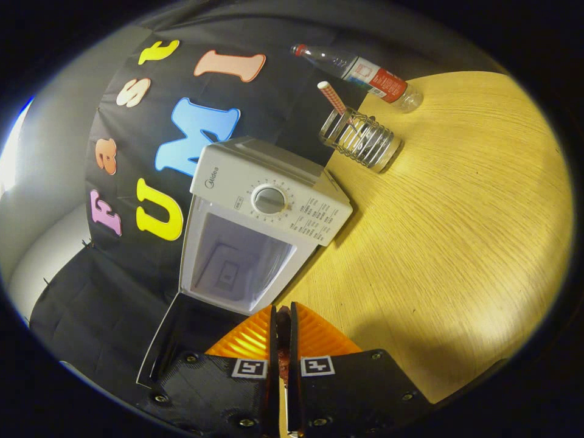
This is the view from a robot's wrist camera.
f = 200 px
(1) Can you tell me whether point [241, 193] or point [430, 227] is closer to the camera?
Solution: point [430, 227]
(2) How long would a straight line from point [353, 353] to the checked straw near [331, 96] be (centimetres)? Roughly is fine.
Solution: 24 cm
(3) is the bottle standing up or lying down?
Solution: it looks like it's standing upright.
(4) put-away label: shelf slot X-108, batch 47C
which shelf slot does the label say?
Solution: X-108
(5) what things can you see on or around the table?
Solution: a toy-like microwave, a plastic bottle, a wire holder with a patterned stick in it, and colourful letters
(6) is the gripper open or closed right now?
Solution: it looks closed, with the fingers together.
